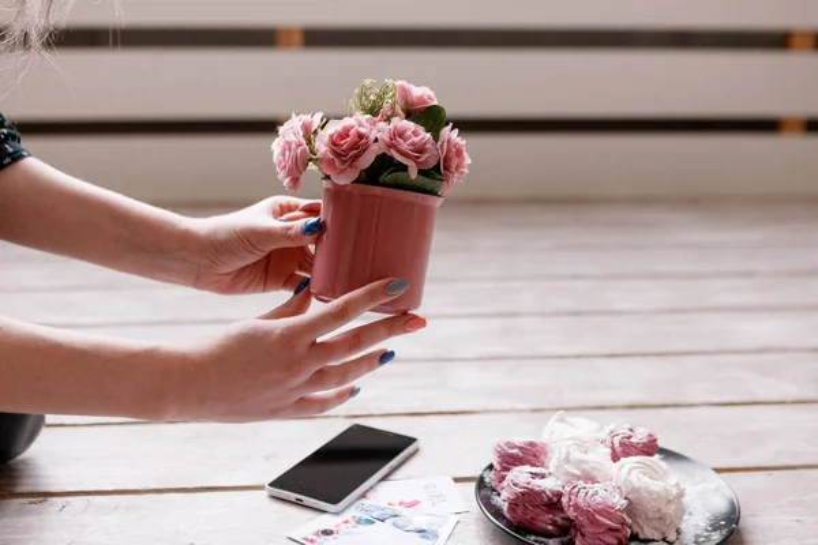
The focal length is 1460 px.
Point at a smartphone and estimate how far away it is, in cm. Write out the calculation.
Position in the image: (344, 468)
Opposite edges: (273, 496), (415, 438)
Span in pixels = sqrt((415 - 273)^2 + (496 - 438)^2) = 153 px
True span ≈ 11.6 cm
Depth = focal length * true span / span in pixels = 1460 * 11.6 / 153 = 110.7 cm
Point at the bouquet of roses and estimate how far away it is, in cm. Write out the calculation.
Position in the image: (376, 142)
Opposite edges: (273, 145), (464, 141)
Span in pixels = sqrt((464 - 273)^2 + (145 - 141)^2) = 191 px
True span ≈ 13.0 cm
Depth = focal length * true span / span in pixels = 1460 * 13.0 / 191 = 99.4 cm
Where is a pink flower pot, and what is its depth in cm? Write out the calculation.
Position in the image: (374, 241)
Opposite edges: (312, 271), (442, 200)
Span in pixels = sqrt((442 - 312)^2 + (271 - 200)^2) = 148 px
True span ≈ 10.2 cm
Depth = focal length * true span / span in pixels = 1460 * 10.2 / 148 = 100.6 cm
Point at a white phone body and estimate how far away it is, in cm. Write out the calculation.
Position in the image: (352, 492)
Opposite edges: (271, 496), (419, 447)
Span in pixels = sqrt((419 - 271)^2 + (496 - 447)^2) = 156 px
True span ≈ 11.4 cm
Depth = focal length * true span / span in pixels = 1460 * 11.4 / 156 = 106.7 cm
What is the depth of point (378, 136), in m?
0.98
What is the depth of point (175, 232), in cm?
115.3
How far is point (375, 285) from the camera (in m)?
0.99
